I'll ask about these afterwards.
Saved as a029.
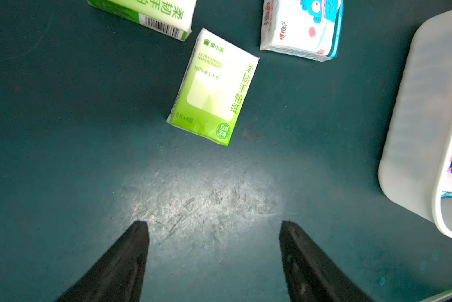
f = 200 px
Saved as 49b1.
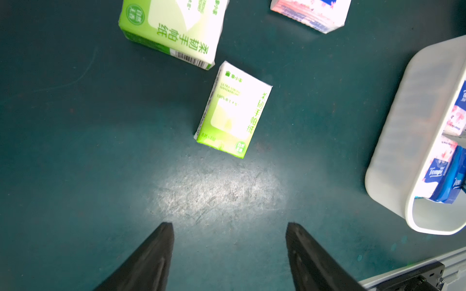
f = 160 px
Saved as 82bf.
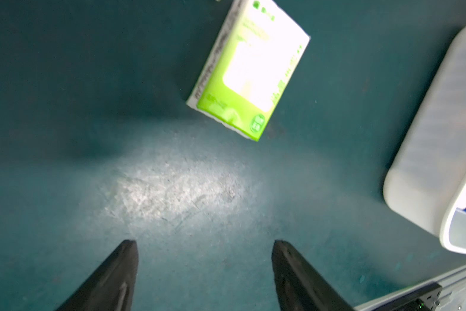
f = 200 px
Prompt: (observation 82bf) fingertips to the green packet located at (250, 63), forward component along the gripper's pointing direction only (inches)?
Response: 2.5

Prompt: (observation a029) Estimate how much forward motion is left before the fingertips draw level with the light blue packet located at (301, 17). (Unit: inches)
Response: 4.8

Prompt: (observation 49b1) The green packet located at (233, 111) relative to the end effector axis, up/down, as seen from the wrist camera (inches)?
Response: up: 1.7

